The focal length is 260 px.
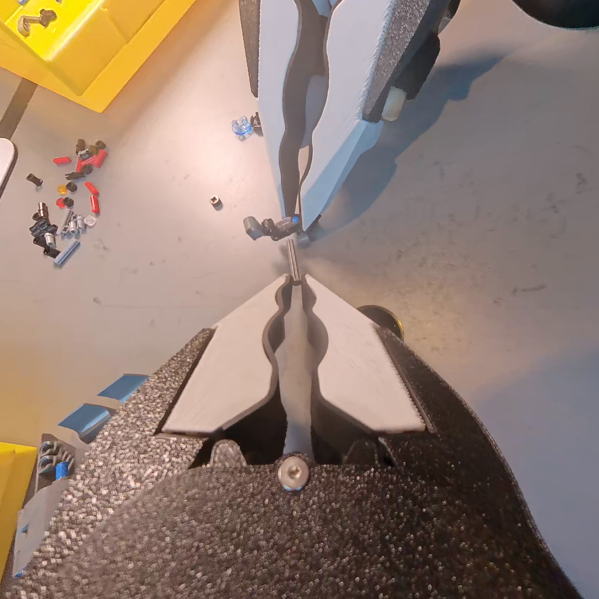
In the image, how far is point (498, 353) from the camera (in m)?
0.13

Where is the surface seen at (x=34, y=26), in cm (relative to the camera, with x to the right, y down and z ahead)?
(-31.3, -32.1, 32.3)

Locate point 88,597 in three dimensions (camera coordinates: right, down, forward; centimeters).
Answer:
(-3.0, 4.3, 3.7)

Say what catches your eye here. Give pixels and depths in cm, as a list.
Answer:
- blue pin [295,220]: 16.1 cm
- thin grey axle rod [293,261]: 15.8 cm
- yellow bin [71,41]: 20.4 cm

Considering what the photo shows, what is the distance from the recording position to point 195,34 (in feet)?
0.86

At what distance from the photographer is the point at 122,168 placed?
0.23 meters

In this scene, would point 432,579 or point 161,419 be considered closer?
point 432,579

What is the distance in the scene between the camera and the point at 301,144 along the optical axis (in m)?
0.15

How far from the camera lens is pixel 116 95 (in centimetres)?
26.0

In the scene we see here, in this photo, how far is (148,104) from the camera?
0.25 meters

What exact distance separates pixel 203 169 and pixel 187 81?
10.4 cm

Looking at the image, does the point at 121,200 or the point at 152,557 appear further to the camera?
the point at 121,200

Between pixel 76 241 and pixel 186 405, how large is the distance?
221 millimetres

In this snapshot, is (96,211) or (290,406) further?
(96,211)

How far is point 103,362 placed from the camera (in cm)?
18.1

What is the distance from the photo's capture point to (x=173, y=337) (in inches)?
6.89

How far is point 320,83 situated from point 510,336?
0.17 m
